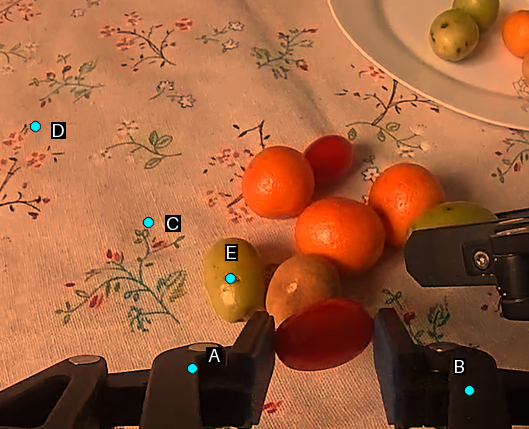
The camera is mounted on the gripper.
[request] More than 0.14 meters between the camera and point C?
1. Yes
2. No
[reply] 1. Yes
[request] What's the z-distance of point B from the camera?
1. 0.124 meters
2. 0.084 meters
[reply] 2. 0.084 meters
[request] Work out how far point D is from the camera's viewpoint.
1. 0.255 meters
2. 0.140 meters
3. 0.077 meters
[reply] 1. 0.255 meters
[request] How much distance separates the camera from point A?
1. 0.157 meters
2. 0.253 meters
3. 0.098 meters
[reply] 3. 0.098 meters
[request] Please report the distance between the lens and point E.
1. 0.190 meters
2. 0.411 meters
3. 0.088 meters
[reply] 1. 0.190 meters
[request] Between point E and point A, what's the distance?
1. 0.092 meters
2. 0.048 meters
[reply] 1. 0.092 meters
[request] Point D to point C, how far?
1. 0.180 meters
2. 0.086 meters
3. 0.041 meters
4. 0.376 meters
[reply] 2. 0.086 meters
